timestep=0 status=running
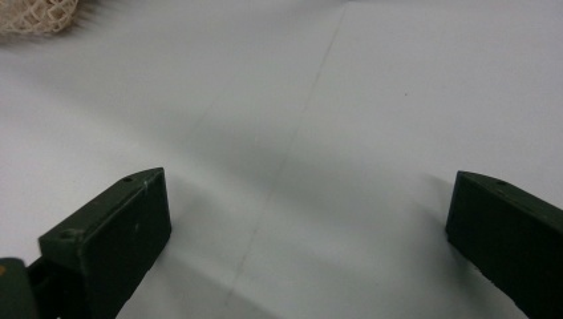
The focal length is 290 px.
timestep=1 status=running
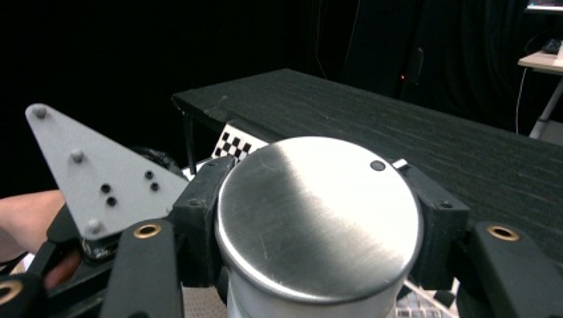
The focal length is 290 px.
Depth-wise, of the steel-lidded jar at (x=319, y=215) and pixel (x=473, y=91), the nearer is the steel-lidded jar at (x=319, y=215).
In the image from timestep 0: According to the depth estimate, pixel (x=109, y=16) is 14.6 centimetres from the camera.
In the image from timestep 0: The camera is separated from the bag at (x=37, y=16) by 12.7 centimetres.
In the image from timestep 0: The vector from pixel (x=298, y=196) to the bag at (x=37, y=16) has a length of 13.9 centimetres.
